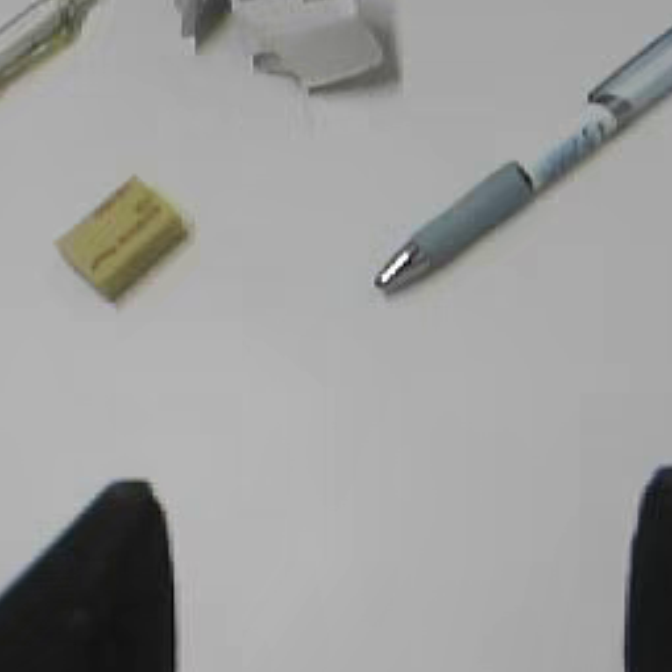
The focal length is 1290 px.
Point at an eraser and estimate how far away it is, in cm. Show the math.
Pixel: (133, 230)
Endpoints: (81, 276), (163, 201)
Size in pixels = √((163 - 81)² + (276 - 201)²) = 111 px
Real size ≈ 3.2 cm
Depth = focal length × real size / size in pixels = 1290 × 3.2 / 111 = 37.2 cm
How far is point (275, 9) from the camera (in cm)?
39.2
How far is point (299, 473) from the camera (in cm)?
34.8
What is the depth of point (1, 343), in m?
0.37
